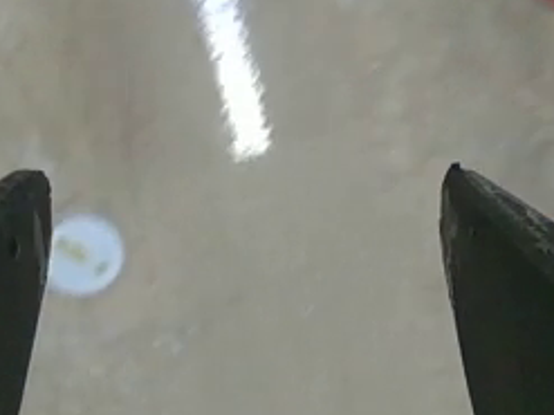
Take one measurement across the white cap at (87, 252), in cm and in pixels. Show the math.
Actual span ≈ 2.8 cm
Edge pixels: (87, 214), (87, 294)
Apparent span = 294 - 214 = 80 px
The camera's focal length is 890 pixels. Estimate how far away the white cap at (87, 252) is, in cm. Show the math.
Distance from the camera = focal length × actual span / apparent span = 890 × 2.8 / 80 = 31.1 cm
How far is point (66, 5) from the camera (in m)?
0.300
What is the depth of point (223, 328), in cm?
33.7
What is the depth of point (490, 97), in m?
0.344
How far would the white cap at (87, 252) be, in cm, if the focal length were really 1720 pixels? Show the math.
Distance from the camera = focal length × actual span / apparent span = 1720 × 2.8 / 80 = 60.2 cm
